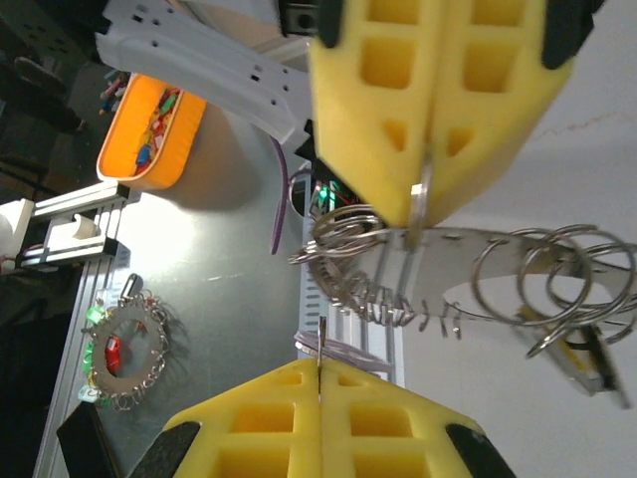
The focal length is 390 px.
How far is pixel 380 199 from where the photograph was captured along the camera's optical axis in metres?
0.08

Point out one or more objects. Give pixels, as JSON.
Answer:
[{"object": "keyring", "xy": [478, 242]}, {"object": "brassy key", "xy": [582, 357]}]

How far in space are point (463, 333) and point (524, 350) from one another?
0.06m

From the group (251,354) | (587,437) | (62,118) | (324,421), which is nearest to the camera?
(324,421)

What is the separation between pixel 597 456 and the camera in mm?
318

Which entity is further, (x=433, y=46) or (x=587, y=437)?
(x=587, y=437)

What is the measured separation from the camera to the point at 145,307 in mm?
593

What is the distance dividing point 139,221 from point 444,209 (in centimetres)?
69.2

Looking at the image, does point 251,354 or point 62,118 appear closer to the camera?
point 251,354

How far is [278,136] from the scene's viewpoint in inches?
14.97

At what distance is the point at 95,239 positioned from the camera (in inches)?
27.03

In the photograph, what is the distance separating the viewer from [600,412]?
0.33 metres

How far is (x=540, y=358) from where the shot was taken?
1.171ft

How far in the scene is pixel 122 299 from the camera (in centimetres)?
62.5

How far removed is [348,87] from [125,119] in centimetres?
75.7

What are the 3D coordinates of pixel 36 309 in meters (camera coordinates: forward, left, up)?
(0.745, 0.539, -0.135)

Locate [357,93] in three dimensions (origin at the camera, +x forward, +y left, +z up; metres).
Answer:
(0.076, -0.008, 0.029)
